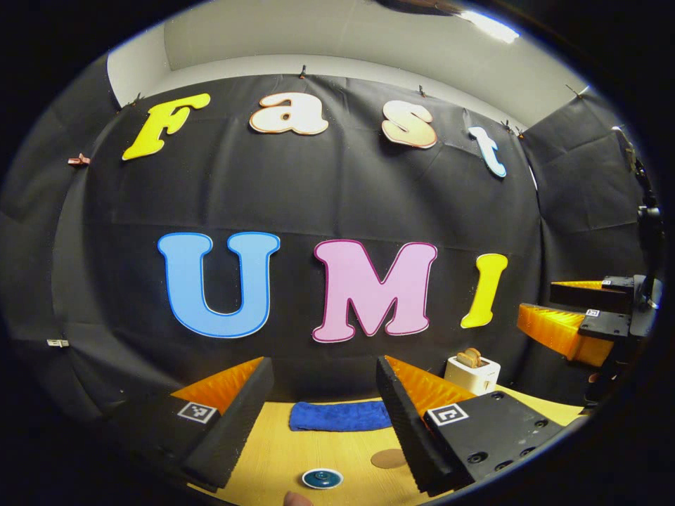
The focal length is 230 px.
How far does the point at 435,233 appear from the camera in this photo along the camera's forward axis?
0.594 m

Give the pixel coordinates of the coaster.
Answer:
(389, 459)

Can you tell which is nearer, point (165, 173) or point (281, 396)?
point (165, 173)

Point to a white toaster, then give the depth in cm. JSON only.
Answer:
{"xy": [471, 373], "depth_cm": 48.0}

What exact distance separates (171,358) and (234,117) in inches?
34.53

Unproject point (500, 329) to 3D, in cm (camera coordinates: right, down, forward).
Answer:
(62.7, 32.2, 63.2)

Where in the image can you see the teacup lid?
(322, 478)

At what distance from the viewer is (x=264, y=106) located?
21.36 inches

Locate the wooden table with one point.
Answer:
[293, 450]

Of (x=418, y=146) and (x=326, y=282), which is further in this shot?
(x=418, y=146)

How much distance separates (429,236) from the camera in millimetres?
591

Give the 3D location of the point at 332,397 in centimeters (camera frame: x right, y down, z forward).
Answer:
(-0.5, 53.0, 57.9)

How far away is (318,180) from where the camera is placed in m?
0.553

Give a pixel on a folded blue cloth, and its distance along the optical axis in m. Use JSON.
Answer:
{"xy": [339, 416], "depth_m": 0.504}

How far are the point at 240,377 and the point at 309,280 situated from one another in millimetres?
424

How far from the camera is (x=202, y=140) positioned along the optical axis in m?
0.501

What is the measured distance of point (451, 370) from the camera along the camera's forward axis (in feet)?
1.910

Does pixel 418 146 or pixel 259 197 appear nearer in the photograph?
pixel 259 197

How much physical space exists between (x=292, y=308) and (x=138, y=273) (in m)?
0.442

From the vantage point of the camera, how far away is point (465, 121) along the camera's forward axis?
25.99 inches

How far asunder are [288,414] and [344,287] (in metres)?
0.518

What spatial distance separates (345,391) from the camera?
579mm
